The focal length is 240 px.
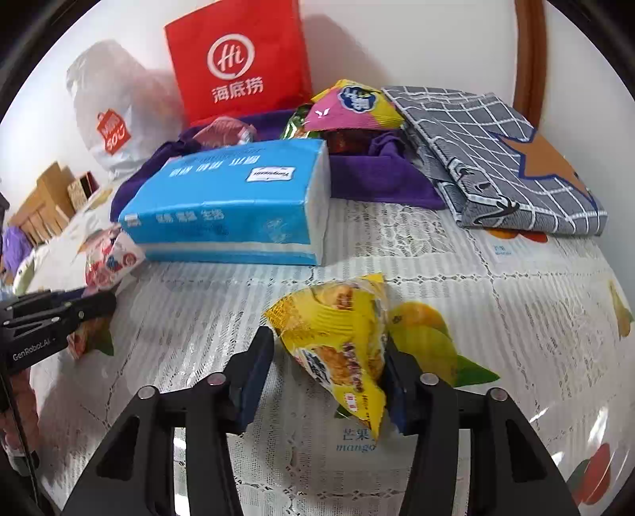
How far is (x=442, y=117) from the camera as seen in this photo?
0.289 m

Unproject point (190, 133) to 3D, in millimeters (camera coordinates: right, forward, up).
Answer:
(-236, 340, 244)

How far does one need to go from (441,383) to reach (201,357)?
4.83 inches

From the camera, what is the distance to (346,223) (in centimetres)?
18.6

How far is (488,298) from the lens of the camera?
130 millimetres

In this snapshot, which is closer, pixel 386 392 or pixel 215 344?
pixel 386 392

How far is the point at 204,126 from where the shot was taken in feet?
1.145

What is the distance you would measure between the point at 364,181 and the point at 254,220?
0.350 ft

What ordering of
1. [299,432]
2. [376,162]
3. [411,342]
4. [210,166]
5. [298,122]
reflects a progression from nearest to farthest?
[299,432] → [411,342] → [210,166] → [376,162] → [298,122]

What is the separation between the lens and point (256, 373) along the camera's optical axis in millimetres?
86

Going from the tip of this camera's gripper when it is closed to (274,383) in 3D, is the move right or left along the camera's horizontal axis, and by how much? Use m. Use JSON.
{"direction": "left", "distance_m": 0.025}

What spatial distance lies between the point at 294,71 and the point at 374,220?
0.952 feet

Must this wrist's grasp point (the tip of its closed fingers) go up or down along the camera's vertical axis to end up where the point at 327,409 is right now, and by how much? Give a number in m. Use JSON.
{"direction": "down", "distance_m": 0.027}

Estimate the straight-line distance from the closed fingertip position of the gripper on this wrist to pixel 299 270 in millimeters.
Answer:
49

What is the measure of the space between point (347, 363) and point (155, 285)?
164mm

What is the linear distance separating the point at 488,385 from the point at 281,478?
11.2cm

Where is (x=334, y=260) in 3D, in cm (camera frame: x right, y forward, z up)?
(0.8, 16.2, 0.7)

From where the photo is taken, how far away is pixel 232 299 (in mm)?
148

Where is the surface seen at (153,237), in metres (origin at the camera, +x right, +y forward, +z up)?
(-0.127, 0.151, 0.025)

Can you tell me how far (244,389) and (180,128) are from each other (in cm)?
49.7

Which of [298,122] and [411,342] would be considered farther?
[298,122]

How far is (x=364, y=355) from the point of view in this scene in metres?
0.081

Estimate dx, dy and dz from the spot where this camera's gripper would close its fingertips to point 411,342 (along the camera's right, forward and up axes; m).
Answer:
(0.046, -0.009, -0.002)

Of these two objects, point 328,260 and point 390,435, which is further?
point 328,260

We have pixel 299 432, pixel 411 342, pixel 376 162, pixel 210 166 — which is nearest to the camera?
pixel 299 432

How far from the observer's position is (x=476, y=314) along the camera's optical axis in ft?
0.411

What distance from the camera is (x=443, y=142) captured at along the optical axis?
0.182 m
